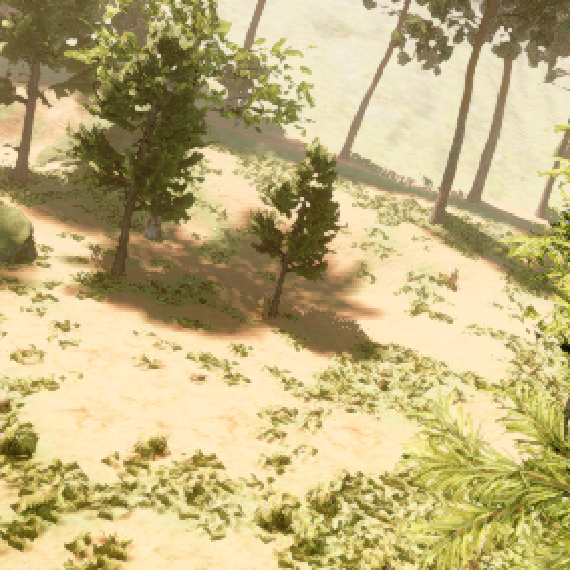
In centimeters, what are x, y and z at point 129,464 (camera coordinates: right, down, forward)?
(-267, 316, 1274)

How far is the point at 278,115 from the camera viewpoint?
27836 mm

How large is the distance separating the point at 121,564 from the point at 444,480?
9.40 m

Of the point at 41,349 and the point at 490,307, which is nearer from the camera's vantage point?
the point at 41,349

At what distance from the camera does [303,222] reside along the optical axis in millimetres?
21747

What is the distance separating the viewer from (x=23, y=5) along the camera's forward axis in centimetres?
2999

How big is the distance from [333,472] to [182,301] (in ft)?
33.5

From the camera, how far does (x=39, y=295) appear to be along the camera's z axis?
66.2 feet

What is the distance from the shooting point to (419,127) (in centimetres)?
6017

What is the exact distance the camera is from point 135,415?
14.6 metres

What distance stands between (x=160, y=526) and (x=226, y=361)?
7.30 metres

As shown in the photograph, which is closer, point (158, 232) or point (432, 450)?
point (432, 450)

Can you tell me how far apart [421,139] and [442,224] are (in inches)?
1063

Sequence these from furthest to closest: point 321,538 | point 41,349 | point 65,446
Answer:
point 41,349
point 65,446
point 321,538

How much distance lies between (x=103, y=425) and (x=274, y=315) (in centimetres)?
971

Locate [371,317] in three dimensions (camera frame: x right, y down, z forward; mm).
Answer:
(3504, 1193, 25307)

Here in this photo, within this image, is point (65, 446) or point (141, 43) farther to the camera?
point (141, 43)

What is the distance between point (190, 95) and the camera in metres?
22.8

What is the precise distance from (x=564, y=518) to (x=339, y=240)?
2916cm

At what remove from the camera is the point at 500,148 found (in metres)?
62.8

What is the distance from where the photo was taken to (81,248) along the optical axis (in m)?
25.6

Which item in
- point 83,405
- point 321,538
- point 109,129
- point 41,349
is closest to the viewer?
point 321,538

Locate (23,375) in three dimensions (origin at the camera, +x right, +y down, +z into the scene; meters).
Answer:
(-5.52, 1.86, 15.49)
